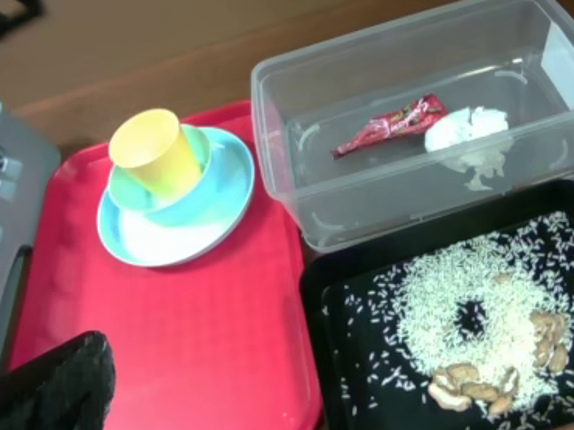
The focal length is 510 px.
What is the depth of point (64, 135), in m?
0.684
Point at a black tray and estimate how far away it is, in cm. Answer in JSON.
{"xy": [418, 423], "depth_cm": 39.2}
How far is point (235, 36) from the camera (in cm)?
73.8
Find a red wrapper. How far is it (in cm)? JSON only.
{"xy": [411, 120], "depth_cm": 55.2}
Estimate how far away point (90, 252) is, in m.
0.554
